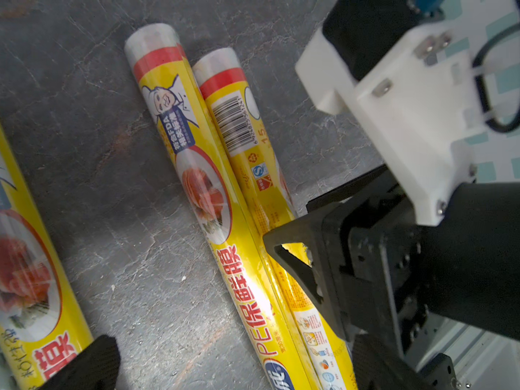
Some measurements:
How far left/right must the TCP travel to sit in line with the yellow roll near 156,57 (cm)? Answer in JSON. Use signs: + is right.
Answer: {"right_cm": -4.9}
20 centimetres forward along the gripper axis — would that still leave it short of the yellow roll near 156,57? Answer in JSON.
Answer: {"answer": false}
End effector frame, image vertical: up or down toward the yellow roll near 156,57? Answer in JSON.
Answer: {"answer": "up"}
